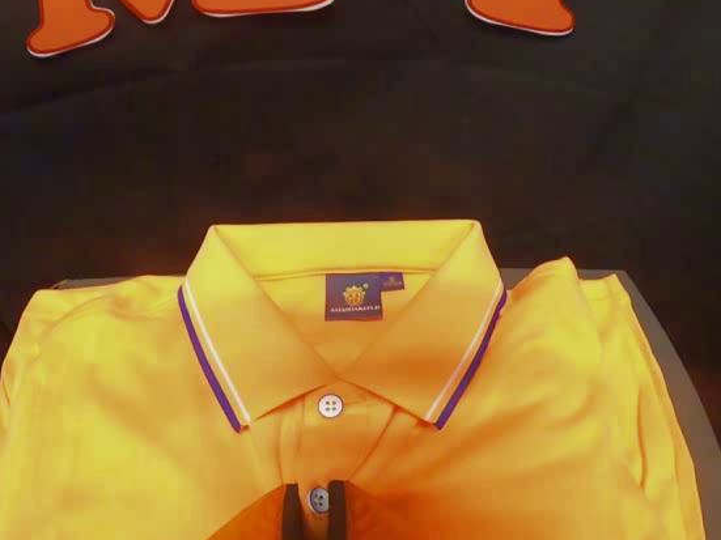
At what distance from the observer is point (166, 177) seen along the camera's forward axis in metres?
0.551

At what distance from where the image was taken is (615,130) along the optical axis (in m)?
0.586

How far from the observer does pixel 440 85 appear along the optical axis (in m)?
0.523

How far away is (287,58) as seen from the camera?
1.530 feet

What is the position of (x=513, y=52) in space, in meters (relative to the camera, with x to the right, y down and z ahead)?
(0.224, -0.359, 0.491)

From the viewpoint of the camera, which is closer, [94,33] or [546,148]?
[94,33]

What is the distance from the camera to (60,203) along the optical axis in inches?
21.03

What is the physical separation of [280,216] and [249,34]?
1.050 ft

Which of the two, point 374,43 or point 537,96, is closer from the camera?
point 374,43

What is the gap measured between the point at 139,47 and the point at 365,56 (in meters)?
0.289

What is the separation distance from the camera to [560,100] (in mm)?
548

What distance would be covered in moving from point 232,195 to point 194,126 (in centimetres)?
13.6

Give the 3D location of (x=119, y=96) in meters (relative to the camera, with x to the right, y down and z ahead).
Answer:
(-0.306, -0.279, 0.447)

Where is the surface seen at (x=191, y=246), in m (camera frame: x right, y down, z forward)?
(-0.270, -0.049, 0.643)

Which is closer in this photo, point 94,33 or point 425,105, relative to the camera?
point 94,33

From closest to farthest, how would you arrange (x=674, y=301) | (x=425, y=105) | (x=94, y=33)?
1. (x=94, y=33)
2. (x=425, y=105)
3. (x=674, y=301)

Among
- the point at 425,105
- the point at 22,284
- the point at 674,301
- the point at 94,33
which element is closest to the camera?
the point at 94,33

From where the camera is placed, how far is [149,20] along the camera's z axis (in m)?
0.381

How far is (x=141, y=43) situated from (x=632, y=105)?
744mm

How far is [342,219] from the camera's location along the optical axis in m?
0.656

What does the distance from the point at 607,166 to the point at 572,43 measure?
267 mm

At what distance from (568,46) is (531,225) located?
14.93 inches

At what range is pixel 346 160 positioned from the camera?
58.7 cm
